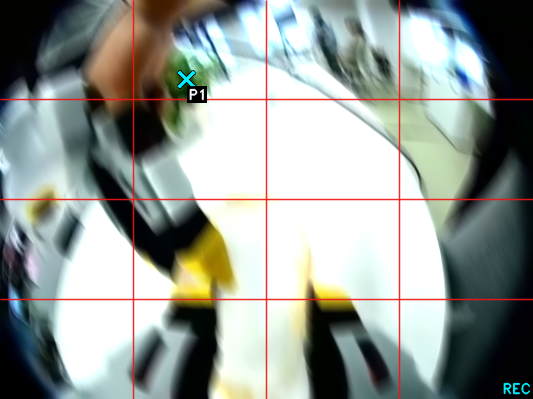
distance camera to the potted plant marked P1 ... 37 cm
